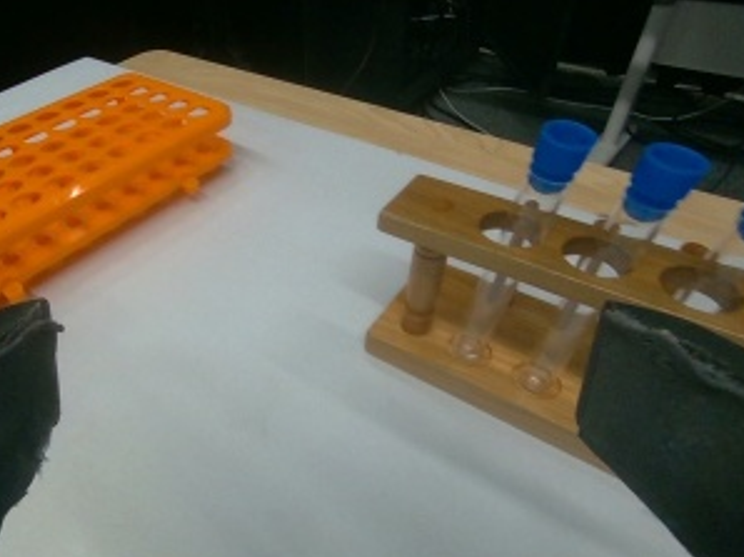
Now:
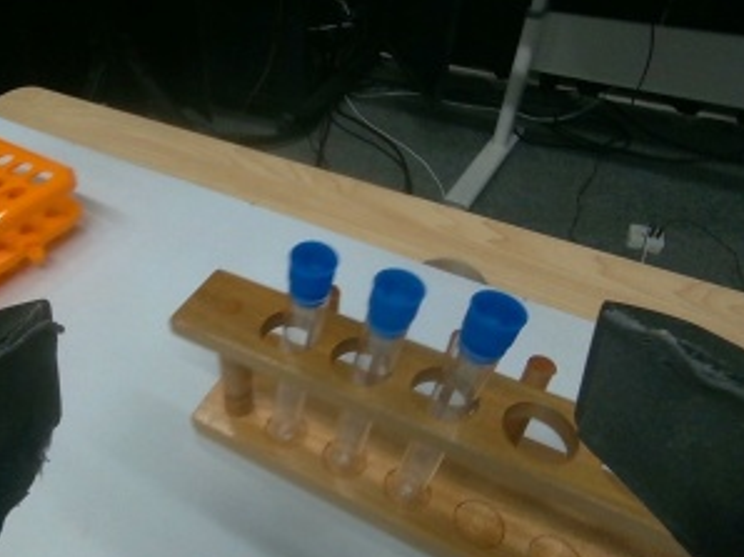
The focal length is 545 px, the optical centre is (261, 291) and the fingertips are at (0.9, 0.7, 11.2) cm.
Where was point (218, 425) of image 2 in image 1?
[395, 343]
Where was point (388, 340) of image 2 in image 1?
[646, 225]
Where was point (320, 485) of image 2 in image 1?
[511, 404]
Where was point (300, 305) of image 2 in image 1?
[542, 188]
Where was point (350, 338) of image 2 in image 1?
[579, 237]
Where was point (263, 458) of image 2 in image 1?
[445, 376]
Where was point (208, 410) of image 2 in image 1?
[384, 328]
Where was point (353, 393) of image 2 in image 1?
[591, 281]
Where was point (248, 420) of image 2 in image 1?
[427, 340]
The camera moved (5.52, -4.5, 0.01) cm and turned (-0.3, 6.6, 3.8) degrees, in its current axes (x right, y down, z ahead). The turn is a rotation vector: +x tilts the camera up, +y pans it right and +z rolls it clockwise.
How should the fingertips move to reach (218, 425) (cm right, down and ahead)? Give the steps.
In image 1: (395, 343)
Lens distortion: small
With the camera's turn undone = (395, 343) rotated by (0.3, -6.6, -3.8) degrees = (333, 332)
Shift in x = 333 - 218 = 115 px
Pixels from centre = 333 - 261 = 72 px
Depth = (focal length * move right - pixels from centre * move ahead) / shift = (545 * 5.52 - 72 * 0.01) / 115 = (3008.4 - 0.72) / 115 = 3007.68 / 115 = 26.2 cm
Right of the camera = (x - centre x) * depth / focal length = (218 - 261) * 26.2 / 545 = -2.1 cm
Down from the camera = (y - centre y) * depth / focal length = (425 - 291) * 26.2 / 545 = 6.4 cm
From the fingertips = (right, down, depth) - fingertips = (-2.1, 6.4, 26.2) - (0.9, 0.7, 11.2) = (-3.0, 5.7, 15.0) cm
Between the fingers? no
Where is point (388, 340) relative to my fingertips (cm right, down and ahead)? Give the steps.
In image 1: (646, 225)
Lens distortion: small
With the camera's turn undone = (646, 225) rotated by (0.3, -6.6, -3.8) degrees = (554, 205)
Shift in x = 554 - 388 = 166 px
Pixels from centre = 554 - 261 = 293 px
Depth = (focal length * move right - pixels from centre * move ahead) / shift = (545 * 5.52 - 293 * 0.01) / 166 = (3008.4 - 2.93) / 166 = 3005.47 / 166 = 18.1 cm
Right of the camera = (x - centre x) * depth / focal length = (388 - 261) * 18.1 / 545 = 4.2 cm
Down from the camera = (y - centre y) * depth / focal length = (340 - 291) * 18.1 / 545 = 1.6 cm
From the fingertips = (right, down, depth) - fingertips = (4.2, 1.6, 18.1) - (0.9, 0.7, 11.2) = (3.3, 0.9, 6.9) cm
Between the fingers? no
